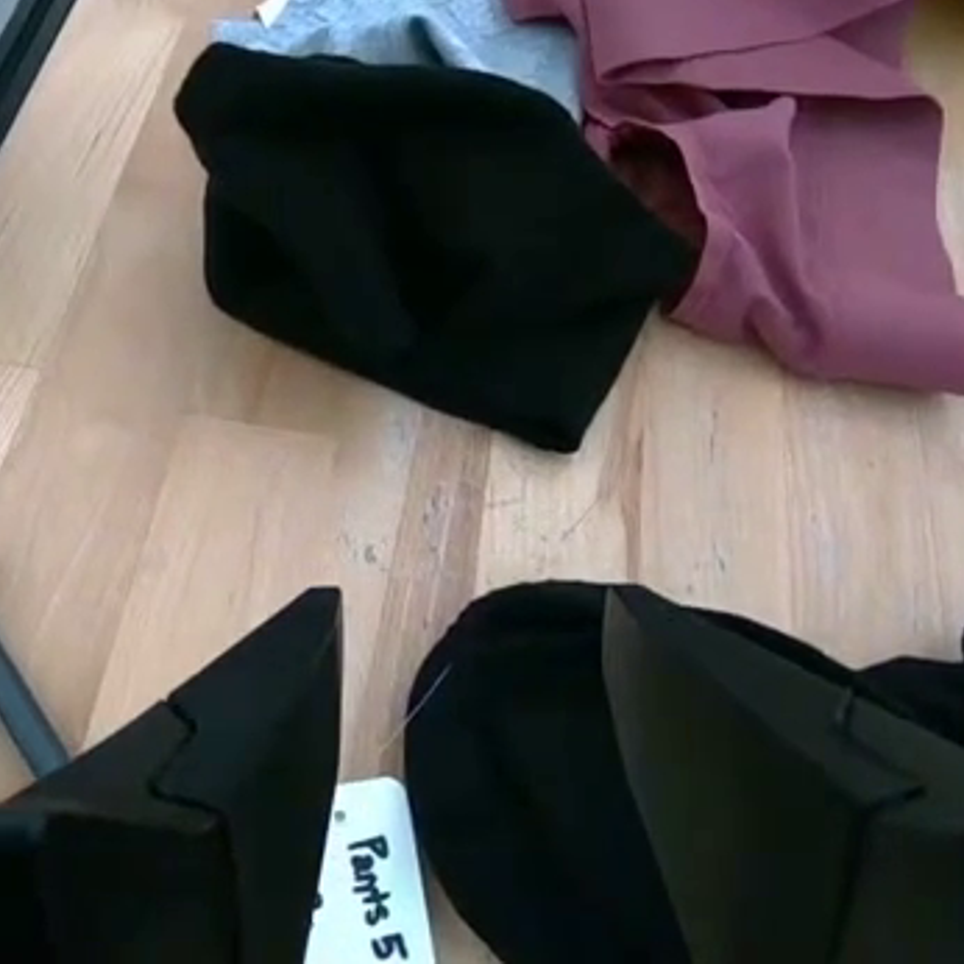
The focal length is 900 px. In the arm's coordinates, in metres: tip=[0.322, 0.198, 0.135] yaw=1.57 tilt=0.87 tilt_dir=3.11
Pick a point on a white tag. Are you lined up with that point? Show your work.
White tag: at (377, 881)
Going straight down, the gripper lands at: (408, 787)
Error right in the image ≈ -0.007 m
Error up in the image ≈ -0.019 m
Image right, in the arm's axes = (cos(yaw), sin(yaw)) = (cos(1.57), sin(1.57)) = (0.001, 1.000)
Image up, in the arm's axes = (-sin(yaw), cos(yaw)) = (-1.000, 0.001)
Move = error right · image right + error up · image up = -0.007 · (0.001, 1.000) + (-0.019) · (-1.000, 0.001) = (0.019, -0.007) m
New position = tip + move = (0.322, 0.198) + (0.019, -0.007) = (0.341, 0.191) m
Distance to move = √(0.019² + (-0.007)²) = 0.02025 m
Lined up (within 0.02 m)? 0.02025 ≥ 0.02, so no
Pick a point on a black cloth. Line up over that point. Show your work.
Black cloth: at (536, 756)
Going straight down, the gripper lands at: (408, 787)
Error right in the image ≈ 0.028 m
Error up in the image ≈ 0.005 m
Image right, in the arm's axes = (cos(yaw), sin(yaw)) = (cos(1.57), sin(1.57)) = (0.001, 1.000)
Image up, in the arm's axes = (-sin(yaw), cos(yaw)) = (-1.000, 0.001)
Move = error right · image right + error up · image up = 0.028 · (0.001, 1.000) + 0.005 · (-1.000, 0.001) = (-0.005, 0.028) m
New position = tip + move = (0.322, 0.198) + (-0.005, 0.028) = (0.317, 0.226) m
Distance to move = √((-0.005)² + 0.028²) = 0.028 m
Lined up before moving (within 0.02 m)? 0.028 ≥ 0.02, so no
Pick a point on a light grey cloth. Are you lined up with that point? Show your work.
Light grey cloth: at (380, 18)
Going straight down, the gripper lands at: (408, 787)
Error right in the image ≈ -0.008 m
Error up in the image ≈ 0.230 m
Image right, in the arm's axes = (cos(yaw), sin(yaw)) = (cos(1.57), sin(1.57)) = (0.001, 1.000)
Image up, in the arm's axes = (-sin(yaw), cos(yaw)) = (-1.000, 0.001)
Move = error right · image right + error up · image up = -0.008 · (0.001, 1.000) + 0.230 · (-1.000, 0.001) = (-0.230, -0.008) m
New position = tip + move = (0.322, 0.198) + (-0.230, -0.008) = (0.092, 0.190) m
Distance to move = √((-0.230)² + (-0.008)²) = 0.230 m
Lined up (within 0.02 m)? 0.230 ≥ 0.02, so no
